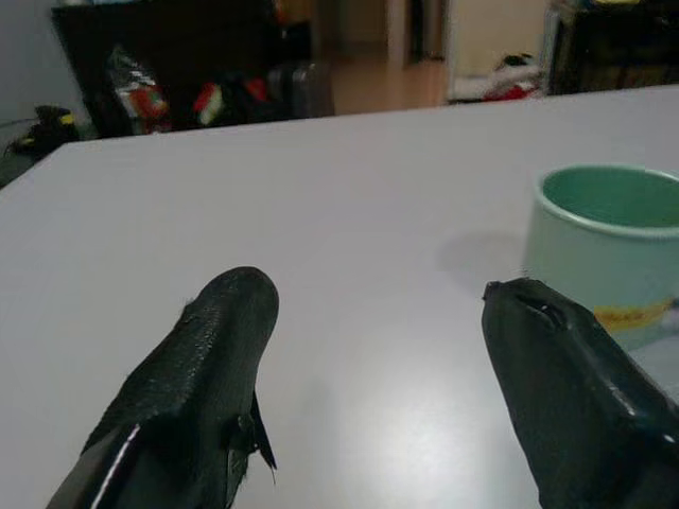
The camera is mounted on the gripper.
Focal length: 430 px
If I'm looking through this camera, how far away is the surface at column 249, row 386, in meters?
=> Its depth is about 0.084m.
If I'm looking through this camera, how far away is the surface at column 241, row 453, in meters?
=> Its depth is about 0.080m.
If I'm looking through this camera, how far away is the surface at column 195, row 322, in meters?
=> Its depth is about 0.074m.
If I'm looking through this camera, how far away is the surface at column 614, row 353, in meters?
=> Its depth is about 0.066m.
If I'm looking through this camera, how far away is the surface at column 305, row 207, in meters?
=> Its depth is about 0.418m.
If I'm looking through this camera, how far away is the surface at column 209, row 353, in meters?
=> Its depth is about 0.067m.
